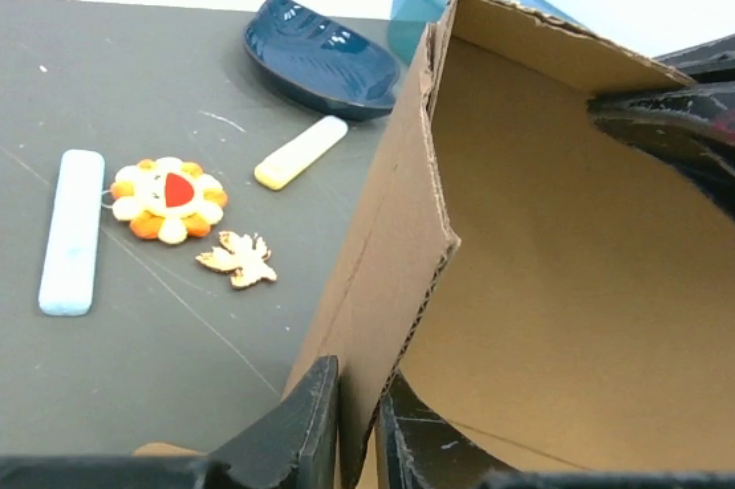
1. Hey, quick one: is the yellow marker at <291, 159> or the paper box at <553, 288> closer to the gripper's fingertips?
the paper box
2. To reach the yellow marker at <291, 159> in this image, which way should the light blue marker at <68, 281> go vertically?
up
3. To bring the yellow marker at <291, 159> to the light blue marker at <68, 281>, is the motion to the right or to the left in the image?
left
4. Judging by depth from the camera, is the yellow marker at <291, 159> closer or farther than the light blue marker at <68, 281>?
farther
